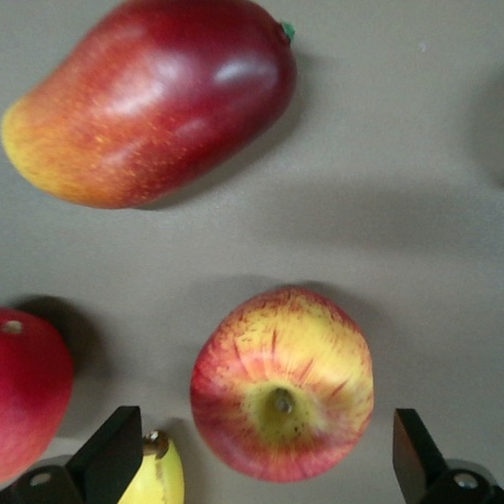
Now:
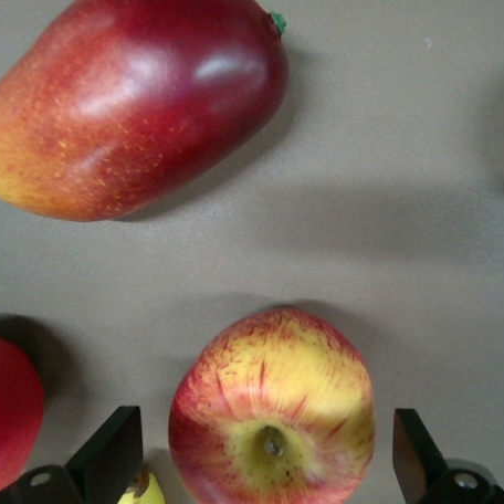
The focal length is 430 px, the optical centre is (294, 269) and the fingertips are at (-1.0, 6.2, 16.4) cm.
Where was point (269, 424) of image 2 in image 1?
[280, 386]
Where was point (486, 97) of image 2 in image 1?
[476, 97]
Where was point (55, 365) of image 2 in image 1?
[83, 341]
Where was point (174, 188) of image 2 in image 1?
[194, 178]
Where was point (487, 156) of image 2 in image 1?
[477, 150]
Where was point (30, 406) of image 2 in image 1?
[62, 375]
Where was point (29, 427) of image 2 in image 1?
[62, 393]
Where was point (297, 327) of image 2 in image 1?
[304, 302]
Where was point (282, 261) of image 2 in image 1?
[289, 246]
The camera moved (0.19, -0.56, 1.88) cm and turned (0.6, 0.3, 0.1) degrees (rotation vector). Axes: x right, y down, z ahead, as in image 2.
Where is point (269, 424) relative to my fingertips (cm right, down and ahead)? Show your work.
Same point in image 1: (280, 386)
Lens distortion: small
Corrected for the turn = (280, 386) rotated by (-0.6, -0.3, -0.1) degrees = (278, 391)
Shift in y = 391 - 424 = -33 px
Pixels from centre = 391 - 269 = 122 px
Depth = (focal length · move down - pixels from centre · move ahead) / shift = (430 · (-0.56) - 122 · 1.88) / (-33) = (-240.8 - 229.36) / (-33) = -470.16 / (-33) = 14.2 cm
Right of the camera = (x - centre x) · depth / focal length = (269 - 294) · 14.2 / 430 = -0.8 cm
Down from the camera = (y - centre y) · depth / focal length = (424 - 269) · 14.2 / 430 = 5.1 cm
Offset = (right, down, depth) - fingertips = (-0.8, 5.1, 14.2) - (-1.0, 6.2, 16.4) = (0.2, -1.1, -2.2) cm
Would the fingertips close on that exact spot? maybe
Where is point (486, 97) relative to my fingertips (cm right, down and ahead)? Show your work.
Same point in image 1: (476, 97)
Lens distortion: small
Corrected for the turn = (476, 97) rotated by (-0.6, -0.3, -0.1) degrees = (472, 102)
Shift in x = 472 - 486 = -14 px
Pixels from centre = 472 - 294 = 178 px
Depth = (focal length · move right - pixels from centre · move ahead) / shift = (430 · 0.19 - 178 · 1.88) / (-14) = (81.7 - 334.64) / (-14) = -252.94 / (-14) = 18.1 cm
Right of the camera = (x - centre x) · depth / focal length = (486 - 294) · 18.1 / 430 = 8.1 cm
Down from the camera = (y - centre y) · depth / focal length = (97 - 269) · 18.1 / 430 = -7.2 cm
Offset = (right, down, depth) - fingertips = (8.1, -7.2, 18.1) - (-1.0, 6.2, 16.4) = (9.1, -13.4, 1.7) cm
Would the fingertips close on that exact spot? no
